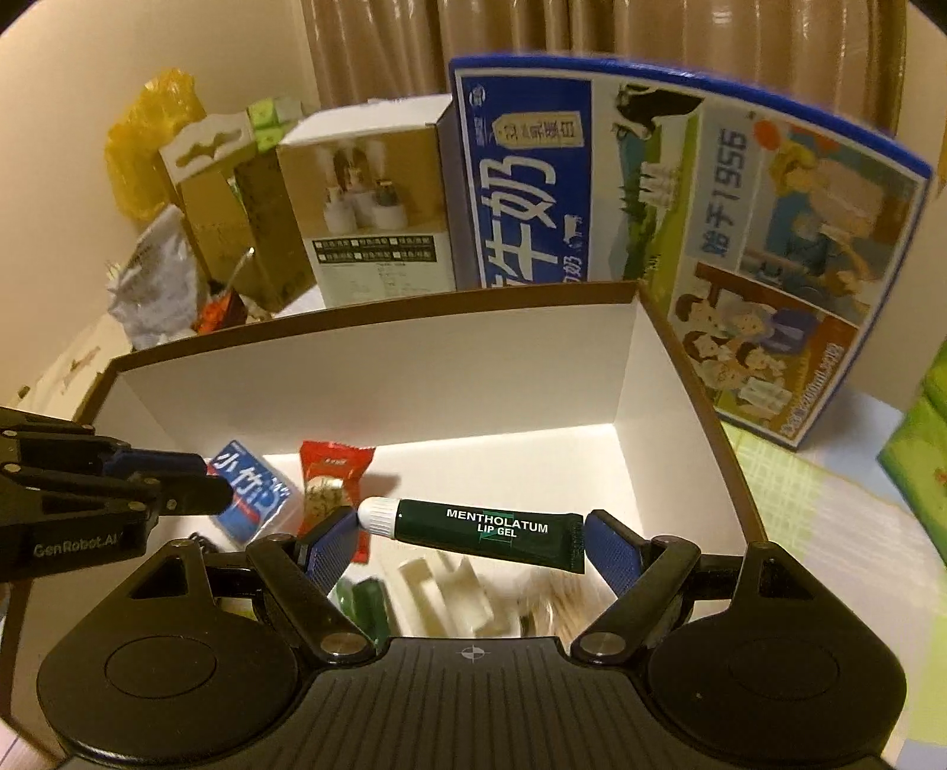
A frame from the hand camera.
(1) If the picture were gradually cropped from its left side, which of the dark green lip gel tube or the red snack packet near (333, 469) would survive longer?
Solution: the dark green lip gel tube
(2) Rotate the picture 270 degrees clockwise. Does the dark green lip gel tube end up below or above the red snack packet near (333, 469)?
Solution: above
(3) Sorting objects by depth in ascending order, with depth measured from the camera, which comes last, the dark green lip gel tube or the red snack packet near (333, 469)?
Solution: the red snack packet
(4) Swinging the camera to the right, is the box near (764, 217) lost from view later or earlier than the middle of the current shot?
Solution: later
(5) To focus on the red snack packet near (333, 469) instead of the dark green lip gel tube, should a photographer set the lens farther or nearer?
Solution: farther
(6) If the box near (764, 217) had to be moved to sit on the centre marker, should it go left or right?
Solution: left
